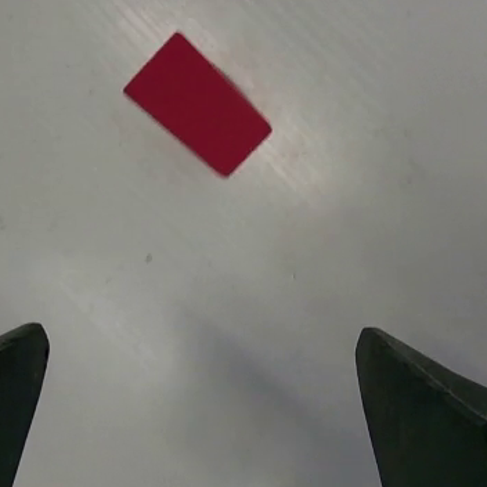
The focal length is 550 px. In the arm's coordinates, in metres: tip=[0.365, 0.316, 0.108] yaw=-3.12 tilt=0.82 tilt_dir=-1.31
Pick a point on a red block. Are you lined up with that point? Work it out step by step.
Red block: pixel (177, 86)
Where the gripper would land if lowered vertically: (256, 299)
Gap right in the image ≈ -0.028 m
Gap up in the image ≈ 0.086 m
Image right, in the arm's axes = (cos(yaw), sin(yaw)) = (cos(-3.12), sin(-3.12)) = (-1.000, -0.022)
Image up, in the arm's axes = (-sin(yaw), cos(yaw)) = (0.022, -1.000)
Move = gap right * image right + gap up * image up = -0.028 * (-1.000, -0.022) + 0.086 * (0.022, -1.000) = (0.030, -0.085) m
Target = tip + move = (0.365, 0.316) + (0.030, -0.085) = (0.395, 0.231) m
Distance to move = sqrt(0.030^2 + (-0.085)^2) = 0.090 m
Lined up (within 0.02 m)? 0.090 >= 0.02, so no
